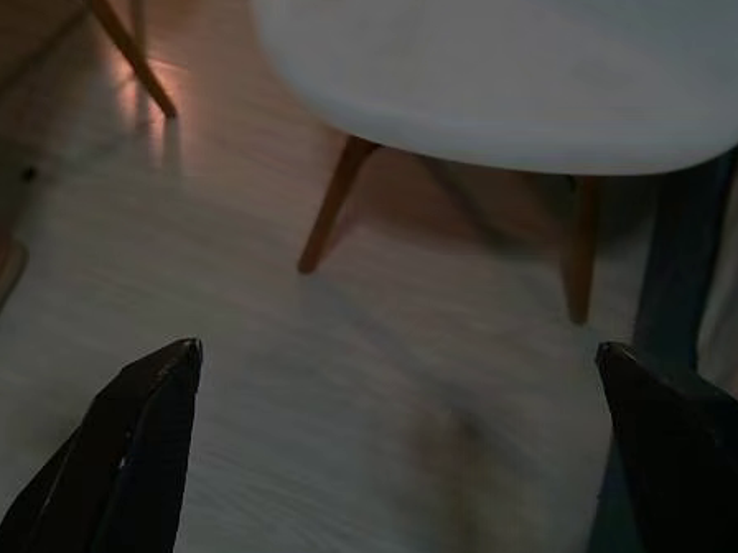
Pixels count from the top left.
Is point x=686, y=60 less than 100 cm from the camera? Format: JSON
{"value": true}

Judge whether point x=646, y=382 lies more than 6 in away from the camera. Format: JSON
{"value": false}

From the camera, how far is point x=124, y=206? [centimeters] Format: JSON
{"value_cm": 93.7}

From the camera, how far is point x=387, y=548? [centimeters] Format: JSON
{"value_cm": 73.6}

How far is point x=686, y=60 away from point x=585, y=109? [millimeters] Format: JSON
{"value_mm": 90}

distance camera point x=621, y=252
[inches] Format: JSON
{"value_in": 35.5}

